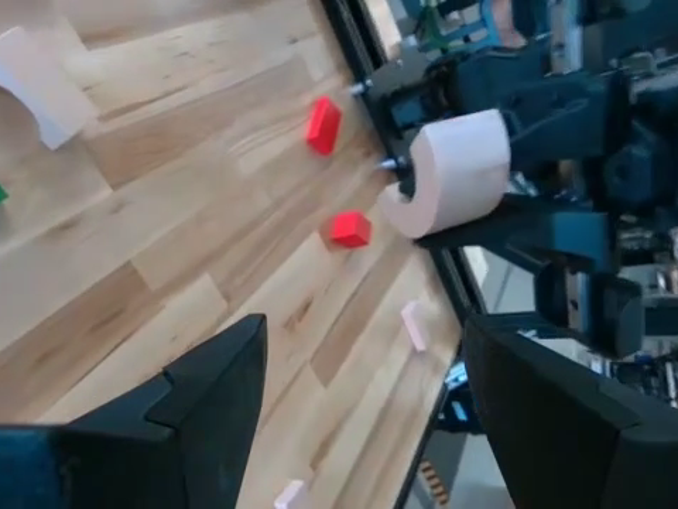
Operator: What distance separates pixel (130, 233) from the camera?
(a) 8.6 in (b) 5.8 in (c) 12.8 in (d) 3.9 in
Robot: c
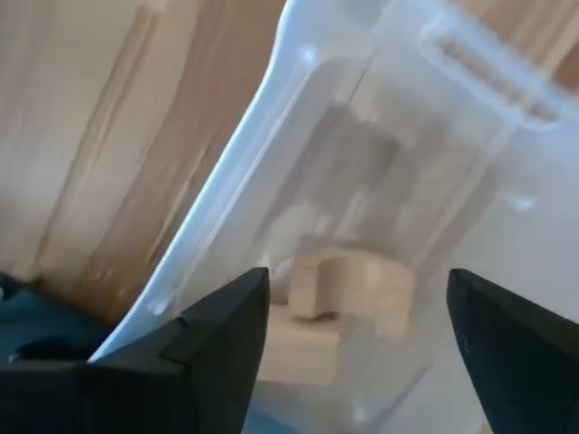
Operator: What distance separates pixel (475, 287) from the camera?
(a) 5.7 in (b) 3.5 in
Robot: b
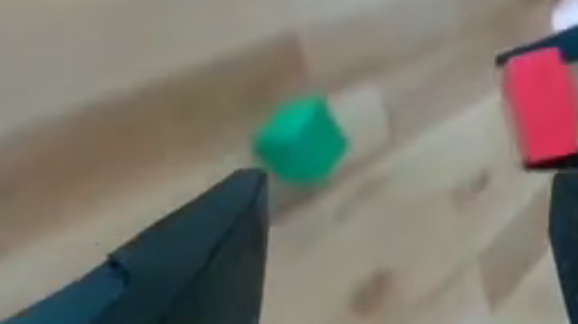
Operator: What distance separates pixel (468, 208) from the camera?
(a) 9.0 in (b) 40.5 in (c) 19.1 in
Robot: c
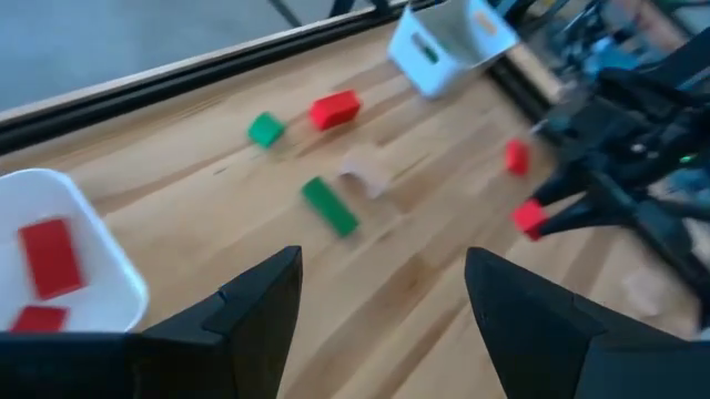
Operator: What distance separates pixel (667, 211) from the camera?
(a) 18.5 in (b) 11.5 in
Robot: b
